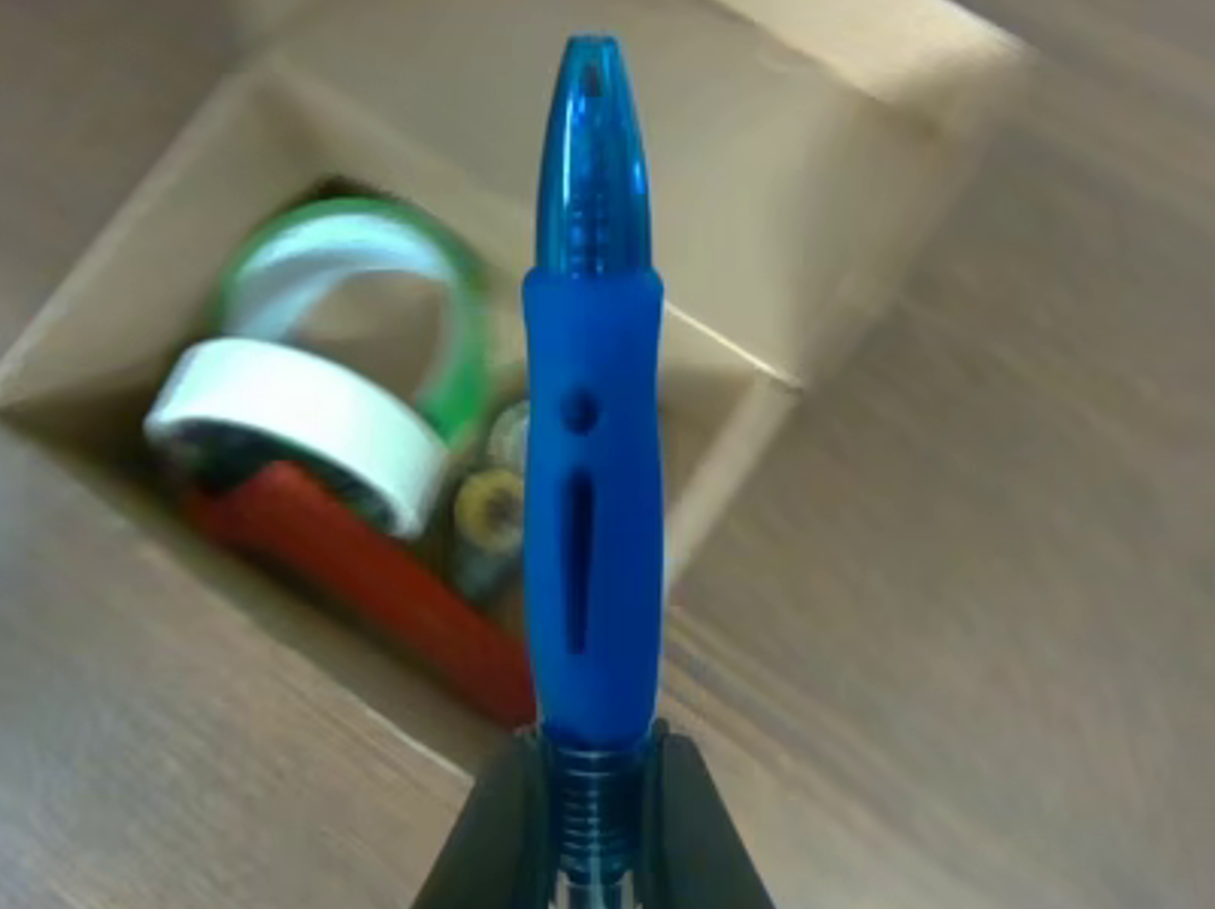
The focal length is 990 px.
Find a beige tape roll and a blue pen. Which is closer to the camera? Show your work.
Beige tape roll: at (262, 389), depth ~ 27.8 cm
Blue pen: at (592, 289), depth ~ 8.3 cm
Comparison: 8.3 < 27.8
Closer: blue pen
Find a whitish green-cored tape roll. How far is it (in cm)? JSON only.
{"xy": [337, 240], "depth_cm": 34.7}
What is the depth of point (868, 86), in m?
0.341
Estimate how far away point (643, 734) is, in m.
0.089
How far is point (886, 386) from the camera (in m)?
0.372
